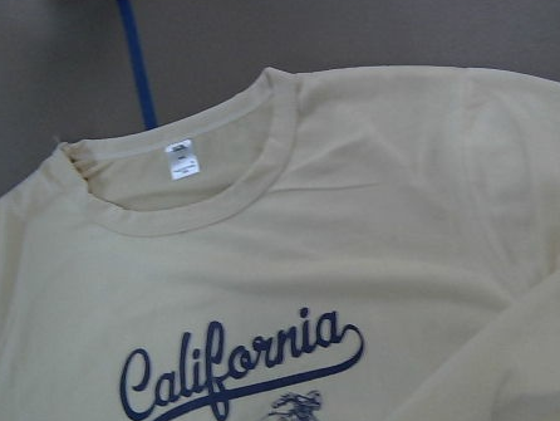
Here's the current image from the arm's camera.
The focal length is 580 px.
| depth to pixel (255, 373) | 38.4 centimeters |
| less depth (pixel (202, 141) vs pixel (551, 197)) | Pixel (551, 197) |
| measured distance pixel (280, 332) to pixel (551, 197) | 18.9 centimeters |
| pixel (280, 332) z-depth | 38.2 centimeters |
| depth at pixel (421, 370) | 34.5 centimeters |
| pixel (394, 307) distance to camera | 35.9 centimeters |
